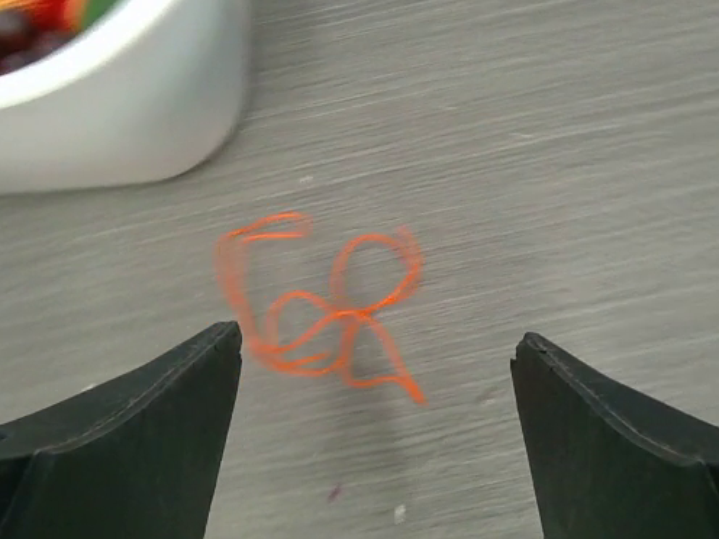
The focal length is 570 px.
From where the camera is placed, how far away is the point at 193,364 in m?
0.117

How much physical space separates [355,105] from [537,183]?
0.391 ft

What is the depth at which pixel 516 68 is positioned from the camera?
345 millimetres

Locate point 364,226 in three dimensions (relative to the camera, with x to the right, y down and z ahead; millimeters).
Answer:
(3, -25, 329)

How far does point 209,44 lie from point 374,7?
0.464 feet

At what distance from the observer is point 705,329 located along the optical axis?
298 mm

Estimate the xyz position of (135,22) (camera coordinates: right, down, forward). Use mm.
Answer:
(-79, -87, 202)

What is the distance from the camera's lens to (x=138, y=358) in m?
0.323

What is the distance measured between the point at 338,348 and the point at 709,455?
0.830 ft

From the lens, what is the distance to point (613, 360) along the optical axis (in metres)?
0.299

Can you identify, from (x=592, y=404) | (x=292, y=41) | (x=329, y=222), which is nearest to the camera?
(x=592, y=404)

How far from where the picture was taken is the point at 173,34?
0.232 m

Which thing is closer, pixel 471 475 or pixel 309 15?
pixel 471 475

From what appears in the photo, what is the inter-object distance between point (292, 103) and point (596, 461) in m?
0.305

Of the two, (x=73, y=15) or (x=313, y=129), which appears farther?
(x=313, y=129)

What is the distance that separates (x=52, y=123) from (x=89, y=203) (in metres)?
0.116

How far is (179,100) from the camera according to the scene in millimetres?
271

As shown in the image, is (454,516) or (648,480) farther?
(454,516)

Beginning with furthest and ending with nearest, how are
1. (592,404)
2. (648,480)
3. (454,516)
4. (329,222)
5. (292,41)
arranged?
(292,41) → (329,222) → (454,516) → (592,404) → (648,480)

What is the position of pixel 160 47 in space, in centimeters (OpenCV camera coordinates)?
(-8.0, -8.9, 23.1)

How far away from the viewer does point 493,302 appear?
31.2 centimetres

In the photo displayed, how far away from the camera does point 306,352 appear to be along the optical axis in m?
0.315

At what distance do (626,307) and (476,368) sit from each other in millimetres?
90
